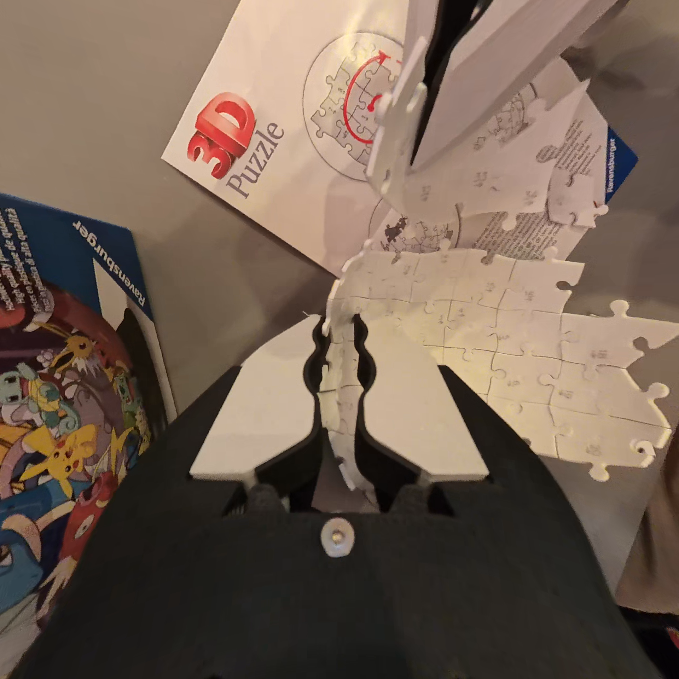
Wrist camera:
[request] How far is the spot at pixel 268,233 from me, looking through this camera in cm? Number only.
[reply] 14.9
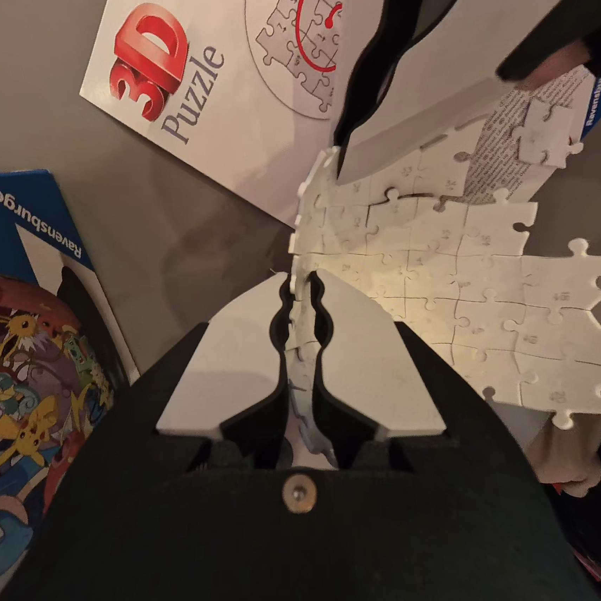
[request] How far is the grey table @ 35,86 from me, looking through this camera in cm? Number only.
[reply] 11.0
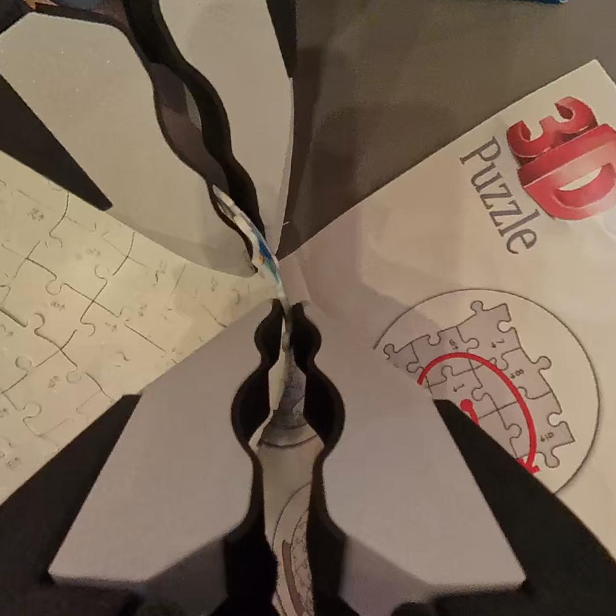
[request] How far is the spot at pixel 472,551 from me, looking through this camera in cm? Number only.
[reply] 6.6
